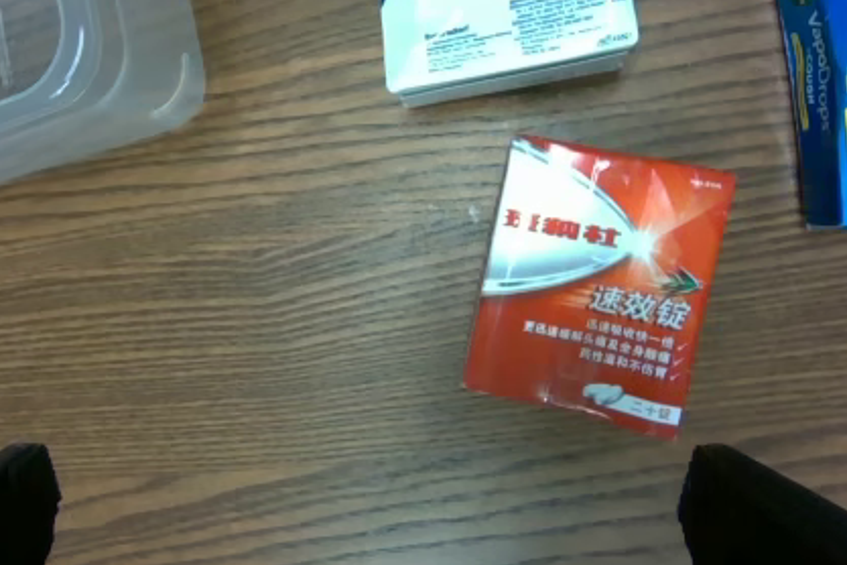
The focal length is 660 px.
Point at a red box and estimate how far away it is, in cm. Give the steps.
Position in the image: (612, 218)
Opposite edges: (570, 406), (626, 154)
Size in the image = sqrt((626 - 570)^2 + (406 - 154)^2) = 258 px
Real size: about 8.2 cm
Distance from the camera = focal length * real size / size in the image = 660 * 8.2 / 258 = 21.0 cm
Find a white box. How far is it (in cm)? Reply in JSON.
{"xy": [508, 9], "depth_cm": 20.9}
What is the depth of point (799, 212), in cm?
22.4
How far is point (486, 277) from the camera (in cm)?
21.9
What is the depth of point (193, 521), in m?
0.283
